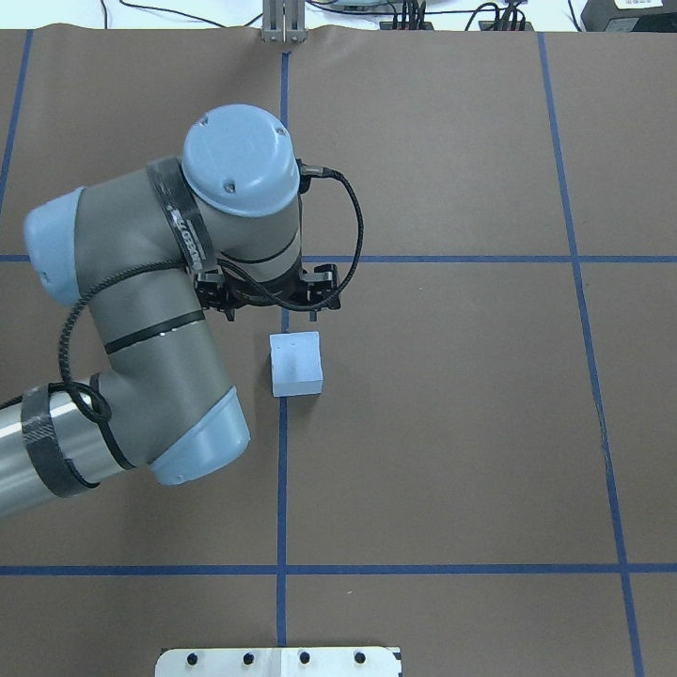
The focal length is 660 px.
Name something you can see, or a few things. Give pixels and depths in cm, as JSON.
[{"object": "aluminium frame post", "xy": [283, 21], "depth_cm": 99.1}]
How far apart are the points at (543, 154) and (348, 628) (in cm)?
71.0
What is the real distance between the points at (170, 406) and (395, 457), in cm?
41.9
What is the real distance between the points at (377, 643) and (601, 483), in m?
0.330
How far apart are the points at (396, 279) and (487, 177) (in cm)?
21.2
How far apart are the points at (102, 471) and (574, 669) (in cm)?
58.2
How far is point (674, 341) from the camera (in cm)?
86.0
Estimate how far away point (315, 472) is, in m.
0.796
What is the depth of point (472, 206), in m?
0.932
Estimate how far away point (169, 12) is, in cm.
119.6
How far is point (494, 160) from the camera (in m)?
0.962
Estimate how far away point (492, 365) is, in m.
0.852
